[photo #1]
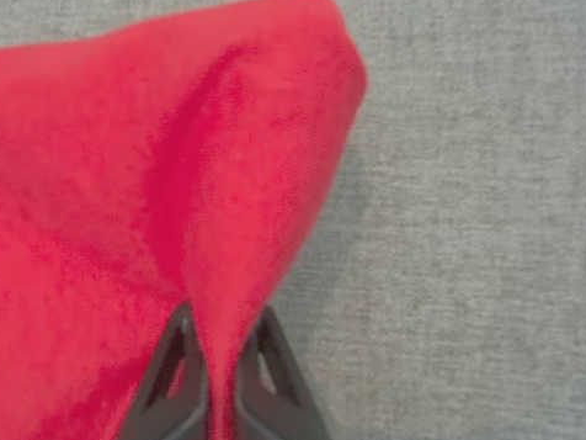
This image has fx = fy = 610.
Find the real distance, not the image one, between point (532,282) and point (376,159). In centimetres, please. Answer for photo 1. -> 3.7
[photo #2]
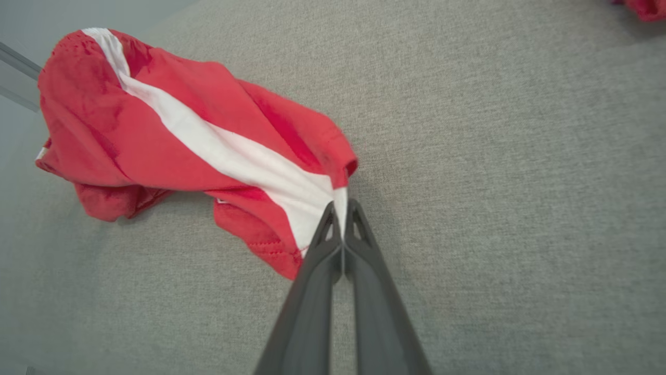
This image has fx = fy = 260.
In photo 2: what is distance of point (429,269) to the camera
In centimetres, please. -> 12.1
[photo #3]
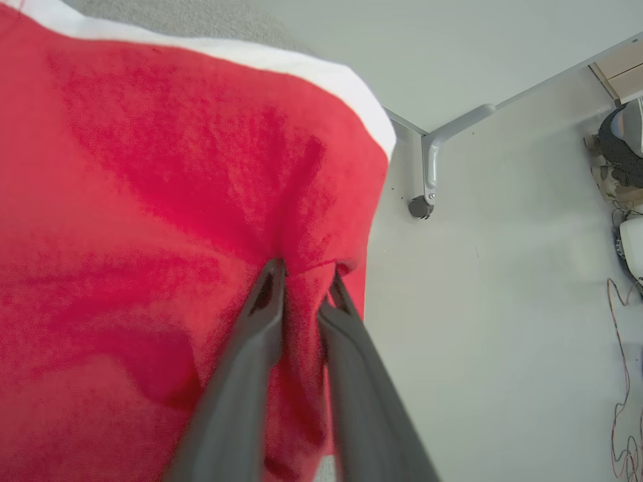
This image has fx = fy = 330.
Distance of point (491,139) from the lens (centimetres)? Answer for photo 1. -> 12.7
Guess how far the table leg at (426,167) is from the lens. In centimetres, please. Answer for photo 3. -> 89.9
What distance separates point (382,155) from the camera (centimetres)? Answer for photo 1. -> 12.7
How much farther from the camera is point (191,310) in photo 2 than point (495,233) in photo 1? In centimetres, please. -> 4.0
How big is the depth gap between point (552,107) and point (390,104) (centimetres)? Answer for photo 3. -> 124.8
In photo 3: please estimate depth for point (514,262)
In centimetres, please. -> 126.1
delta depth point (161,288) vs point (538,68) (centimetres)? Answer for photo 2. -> 4.1
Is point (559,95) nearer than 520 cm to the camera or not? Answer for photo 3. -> yep
